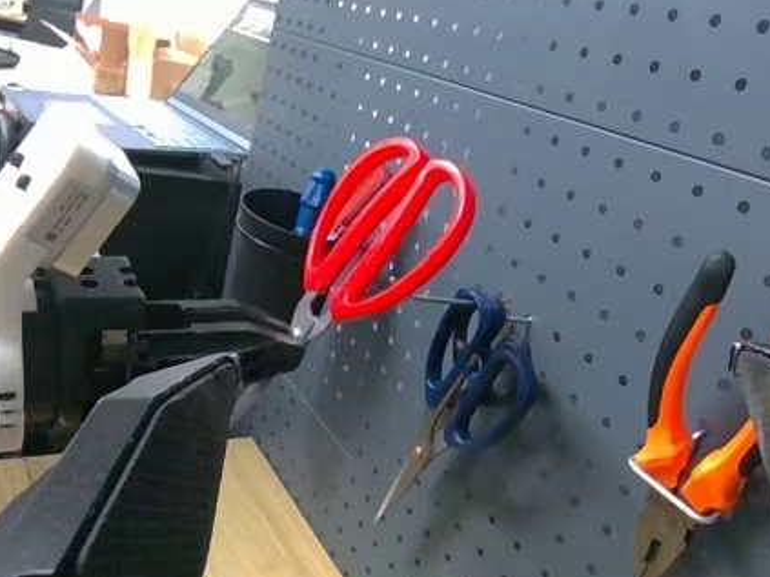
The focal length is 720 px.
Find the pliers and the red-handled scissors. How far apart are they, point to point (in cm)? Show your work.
Pliers: pixel (694, 496), depth ≈ 27.9 cm
Red-handled scissors: pixel (370, 212), depth ≈ 29.7 cm
Gap in the image plane ≈ 17.0 cm
Depth gap = 29.7 - 27.9 = 1.8 cm
Total distance = sqrt(gap in the image plane^2 + depth gap^2) = sqrt(17.0^2 + 1.8^2) = 17.1 cm
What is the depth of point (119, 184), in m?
0.221
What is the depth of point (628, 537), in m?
0.338
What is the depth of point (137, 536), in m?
0.072
